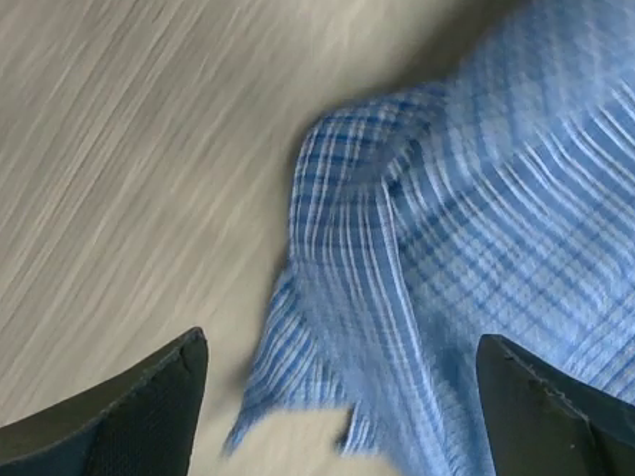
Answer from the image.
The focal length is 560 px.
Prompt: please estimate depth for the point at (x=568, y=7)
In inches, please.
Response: 7.0 in

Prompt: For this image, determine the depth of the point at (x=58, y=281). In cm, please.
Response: 21.2 cm

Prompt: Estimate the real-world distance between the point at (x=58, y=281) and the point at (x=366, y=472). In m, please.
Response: 0.165 m

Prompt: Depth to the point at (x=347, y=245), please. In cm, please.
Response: 19.5 cm

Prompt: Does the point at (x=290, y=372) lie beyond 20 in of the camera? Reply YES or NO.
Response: NO

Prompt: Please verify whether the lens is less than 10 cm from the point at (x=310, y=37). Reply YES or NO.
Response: NO

